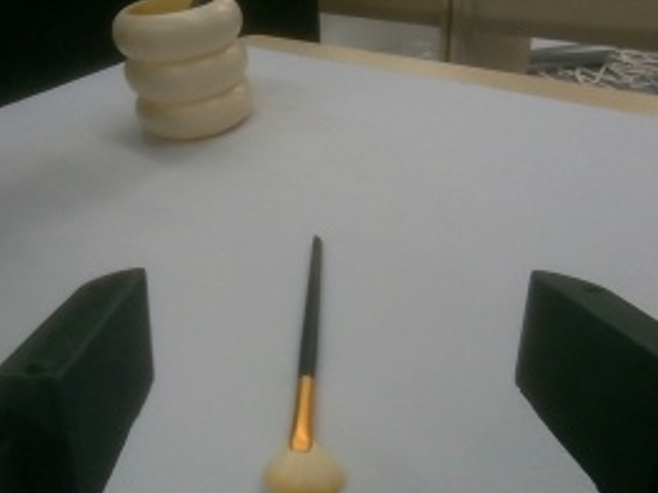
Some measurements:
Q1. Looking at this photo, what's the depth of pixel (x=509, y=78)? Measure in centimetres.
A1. It's roughly 56.1 cm from the lens.

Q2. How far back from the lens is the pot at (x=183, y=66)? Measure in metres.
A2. 0.417 m, roughly.

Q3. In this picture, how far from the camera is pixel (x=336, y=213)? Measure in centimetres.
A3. Its depth is about 34.4 cm.

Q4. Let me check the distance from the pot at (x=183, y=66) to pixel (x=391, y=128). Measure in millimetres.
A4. Around 169 mm.

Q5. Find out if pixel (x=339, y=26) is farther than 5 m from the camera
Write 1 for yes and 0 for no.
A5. 0

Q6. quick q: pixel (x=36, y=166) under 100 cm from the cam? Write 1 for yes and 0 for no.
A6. 1

